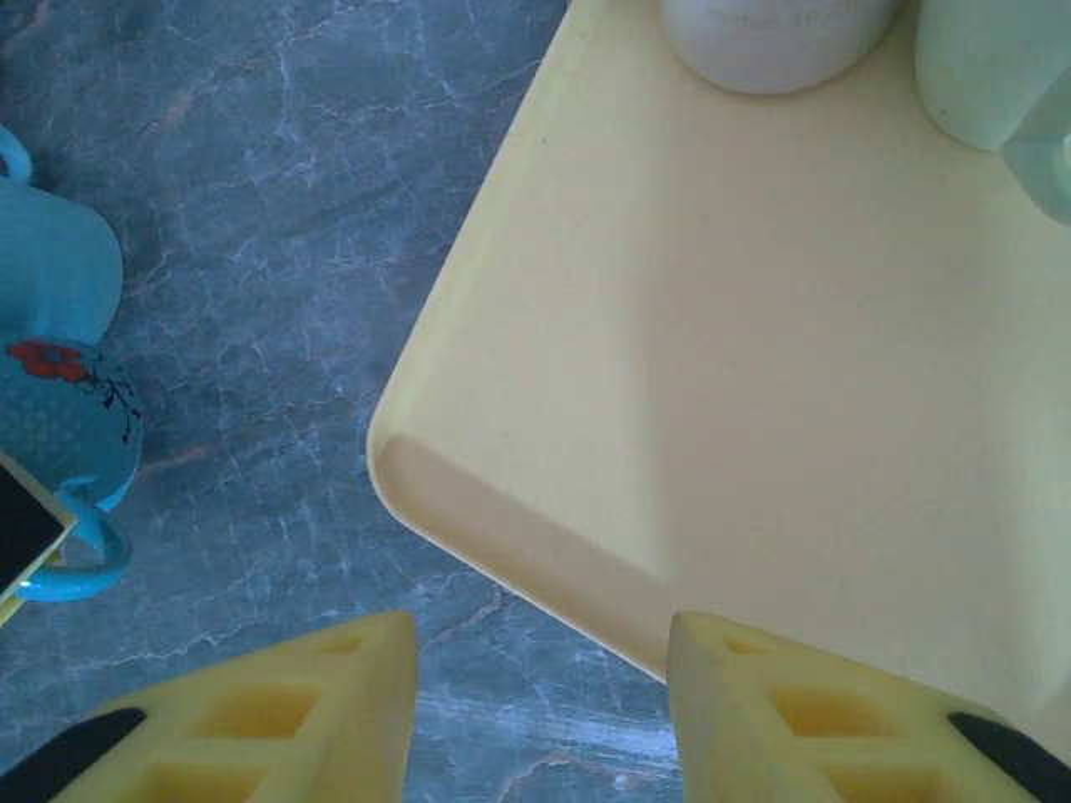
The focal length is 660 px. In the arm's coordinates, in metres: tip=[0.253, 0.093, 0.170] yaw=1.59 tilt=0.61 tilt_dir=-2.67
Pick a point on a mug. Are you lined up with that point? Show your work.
Mug: at (61, 260)
Spot straight below the gripper: (666, 529)
Error right in the image ≈ -0.265 m
Error up in the image ≈ 0.113 m
Image right, in the arm's axes = (cos(yaw), sin(yaw)) = (cos(1.59), sin(1.59)) = (-0.019, 1.000)
Image up, in the arm's axes = (-sin(yaw), cos(yaw)) = (-1.000, -0.019)
Move = error right * image right + error up * image up = -0.265 * (-0.019, 1.000) + 0.113 * (-1.000, -0.019) = (-0.108, -0.267) m
New position = tip + move = (0.253, 0.093) + (-0.108, -0.267) = (0.145, -0.174) m
Distance to move = sqrt((-0.108)^2 + (-0.267)^2) = 0.288 m
Lined up (within 0.02 m)? 0.288 >= 0.02, so no
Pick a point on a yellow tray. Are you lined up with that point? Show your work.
Yellow tray: at (733, 367)
Spot straight below the gripper: (666, 529)
Error right in the image ≈ 0.025 m
Error up in the image ≈ 0.059 m
Image right, in the arm's axes = (cos(yaw), sin(yaw)) = (cos(1.59), sin(1.59)) = (-0.019, 1.000)
Image up, in the arm's axes = (-sin(yaw), cos(yaw)) = (-1.000, -0.019)
Move = error right * image right + error up * image up = 0.025 * (-0.019, 1.000) + 0.059 * (-1.000, -0.019) = (-0.059, 0.024) m
New position = tip + move = (0.253, 0.093) + (-0.059, 0.024) = (0.194, 0.117) m
Distance to move = sqrt((-0.059)^2 + 0.024^2) = 0.064 m
Lined up (within 0.02 m)? 0.064 >= 0.02, so no
